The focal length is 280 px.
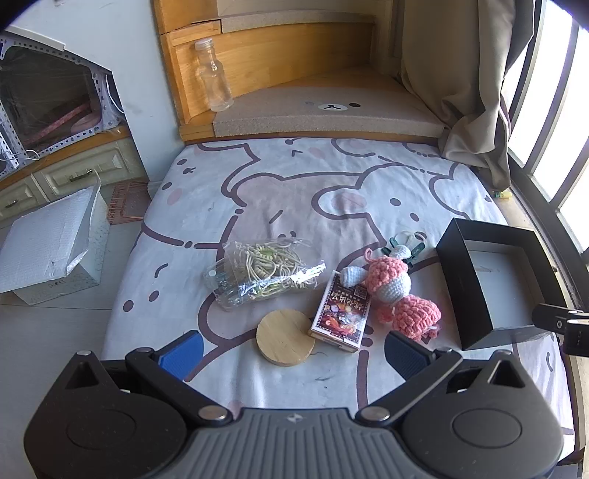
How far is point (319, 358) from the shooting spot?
0.995 feet

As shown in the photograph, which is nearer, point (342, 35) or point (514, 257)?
point (514, 257)

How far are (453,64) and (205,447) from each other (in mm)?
802

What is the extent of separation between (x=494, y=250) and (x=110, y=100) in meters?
0.880

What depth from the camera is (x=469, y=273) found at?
0.973 ft

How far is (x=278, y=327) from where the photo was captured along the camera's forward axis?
1.018ft

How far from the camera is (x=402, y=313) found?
0.936 ft

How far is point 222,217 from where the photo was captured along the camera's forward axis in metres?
0.433

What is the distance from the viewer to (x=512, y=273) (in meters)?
0.365

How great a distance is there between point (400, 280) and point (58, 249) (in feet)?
2.235

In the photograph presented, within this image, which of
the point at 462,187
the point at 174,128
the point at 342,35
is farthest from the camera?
the point at 342,35

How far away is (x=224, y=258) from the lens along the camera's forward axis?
35.9 centimetres

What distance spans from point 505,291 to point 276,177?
45.0 centimetres

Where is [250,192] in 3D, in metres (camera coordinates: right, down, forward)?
(-0.076, -0.135, 0.466)

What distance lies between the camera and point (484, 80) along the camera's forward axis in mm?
387

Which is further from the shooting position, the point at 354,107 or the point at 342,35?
the point at 342,35

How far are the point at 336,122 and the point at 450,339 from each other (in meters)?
0.485

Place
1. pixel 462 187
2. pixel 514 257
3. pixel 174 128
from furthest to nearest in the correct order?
pixel 174 128 → pixel 462 187 → pixel 514 257

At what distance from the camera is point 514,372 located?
65 mm

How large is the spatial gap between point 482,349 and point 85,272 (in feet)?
2.572

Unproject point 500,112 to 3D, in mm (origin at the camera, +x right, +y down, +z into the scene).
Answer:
(470, -355, 412)

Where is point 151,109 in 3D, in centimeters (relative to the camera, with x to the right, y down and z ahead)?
(-32.4, -36.5, 48.8)

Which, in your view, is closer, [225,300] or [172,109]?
[225,300]
